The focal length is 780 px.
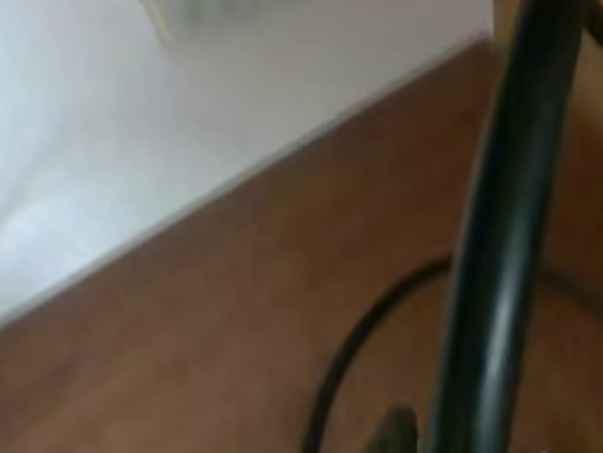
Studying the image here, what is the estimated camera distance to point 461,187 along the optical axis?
1.728 ft

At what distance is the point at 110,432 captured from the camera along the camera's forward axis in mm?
481

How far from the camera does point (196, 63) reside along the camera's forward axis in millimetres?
471

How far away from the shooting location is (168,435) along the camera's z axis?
18.61 inches

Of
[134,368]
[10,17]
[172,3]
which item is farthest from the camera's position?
[134,368]

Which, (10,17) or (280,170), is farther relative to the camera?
(280,170)

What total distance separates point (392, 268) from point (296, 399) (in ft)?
0.331

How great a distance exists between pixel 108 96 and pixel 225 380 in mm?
178

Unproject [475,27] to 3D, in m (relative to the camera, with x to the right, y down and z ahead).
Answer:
(0.135, -0.155, 0.583)

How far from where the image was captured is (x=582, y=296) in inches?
18.13

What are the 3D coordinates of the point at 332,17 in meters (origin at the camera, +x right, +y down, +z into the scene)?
(0.021, -0.135, 0.499)

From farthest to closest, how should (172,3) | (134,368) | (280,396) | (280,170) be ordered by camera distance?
(280,170) → (134,368) → (280,396) → (172,3)

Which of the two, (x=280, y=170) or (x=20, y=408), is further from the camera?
(x=280, y=170)

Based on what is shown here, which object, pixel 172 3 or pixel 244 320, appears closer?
pixel 172 3

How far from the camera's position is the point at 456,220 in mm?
512

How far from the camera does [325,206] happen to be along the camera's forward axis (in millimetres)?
541

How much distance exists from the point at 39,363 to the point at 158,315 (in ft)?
0.245

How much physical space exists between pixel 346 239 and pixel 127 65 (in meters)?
0.176

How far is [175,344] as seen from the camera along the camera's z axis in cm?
50.5

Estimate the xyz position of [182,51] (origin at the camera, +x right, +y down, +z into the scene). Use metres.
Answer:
(-0.067, -0.102, 0.460)

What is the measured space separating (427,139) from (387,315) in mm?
144

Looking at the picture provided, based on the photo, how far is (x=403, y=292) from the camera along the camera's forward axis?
1.611 ft

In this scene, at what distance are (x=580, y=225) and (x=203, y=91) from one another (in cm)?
25.6
